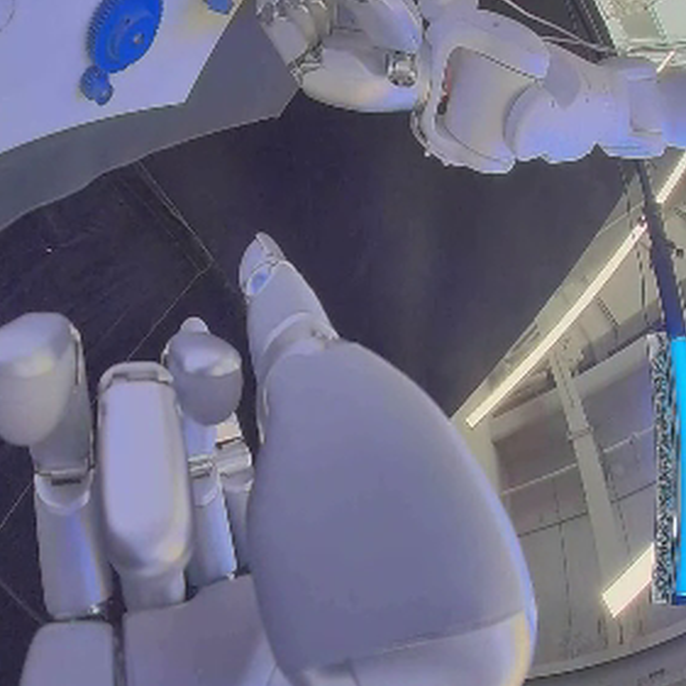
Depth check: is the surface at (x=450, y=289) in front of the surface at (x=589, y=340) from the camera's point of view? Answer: Yes.
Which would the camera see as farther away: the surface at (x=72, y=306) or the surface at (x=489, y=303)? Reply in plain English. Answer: the surface at (x=489, y=303)
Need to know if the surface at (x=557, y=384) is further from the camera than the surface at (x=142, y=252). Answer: Yes.
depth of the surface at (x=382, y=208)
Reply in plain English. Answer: 1070 mm, roughly.
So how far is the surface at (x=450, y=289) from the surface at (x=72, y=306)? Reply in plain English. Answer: It's about 1192 mm.
